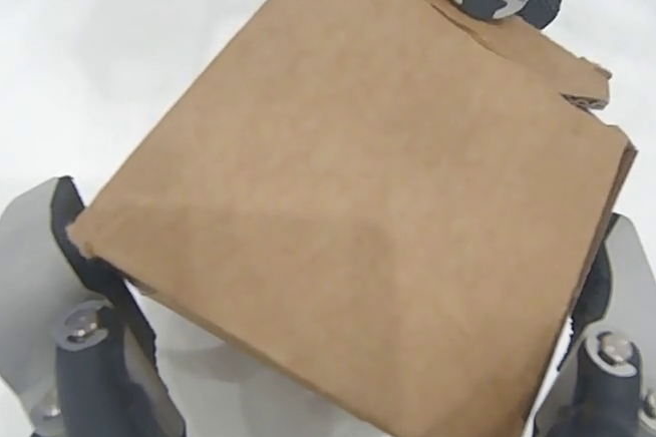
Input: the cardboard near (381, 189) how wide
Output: ~0.088 metres
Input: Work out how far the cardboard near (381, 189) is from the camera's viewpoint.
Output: ~0.096 metres
